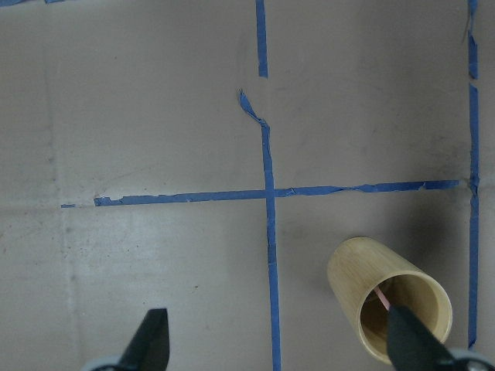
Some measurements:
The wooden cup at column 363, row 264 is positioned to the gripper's right.
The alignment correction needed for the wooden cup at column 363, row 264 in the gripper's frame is 0.096 meters right and 0.033 meters down.
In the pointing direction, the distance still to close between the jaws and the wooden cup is 0.177 meters.
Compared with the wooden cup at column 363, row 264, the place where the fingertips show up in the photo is lower.
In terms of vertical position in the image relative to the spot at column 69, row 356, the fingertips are further up.
